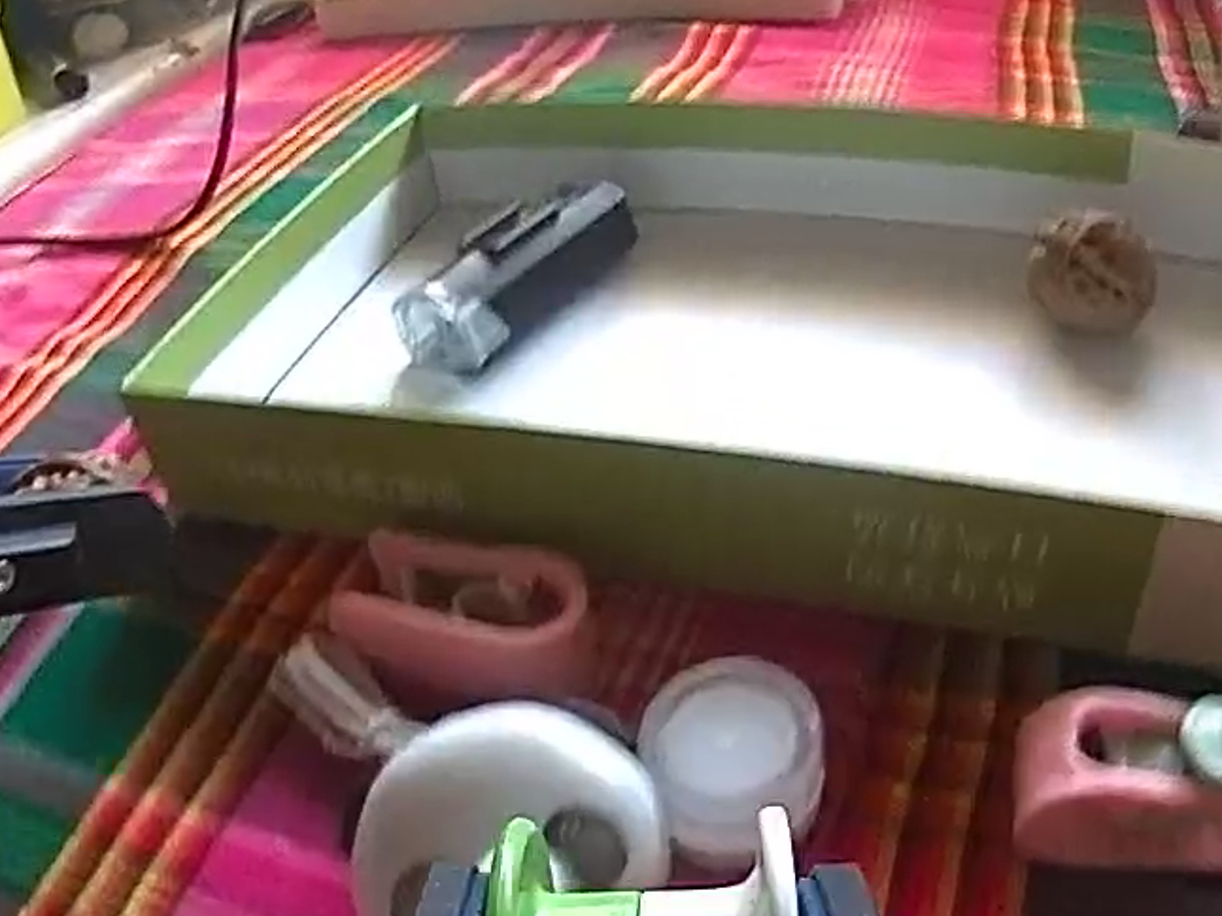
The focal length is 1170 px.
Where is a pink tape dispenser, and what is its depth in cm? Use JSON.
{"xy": [1179, 786], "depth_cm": 15.0}
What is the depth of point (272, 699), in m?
0.21
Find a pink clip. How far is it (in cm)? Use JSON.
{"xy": [461, 610], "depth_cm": 20.3}
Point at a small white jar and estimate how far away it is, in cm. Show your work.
Location: (735, 739)
Endpoints: (655, 790), (824, 723)
Span in the image = sqrt((824 - 655)^2 + (790 - 723)^2) = 182 px
True span ≈ 2.7 cm
Distance = focal length * true span / span in the image = 1170 * 2.7 / 182 = 17.4 cm
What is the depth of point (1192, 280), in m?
0.27
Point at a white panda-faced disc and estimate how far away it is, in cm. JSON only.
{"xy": [469, 773], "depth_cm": 15.9}
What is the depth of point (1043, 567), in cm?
18.2
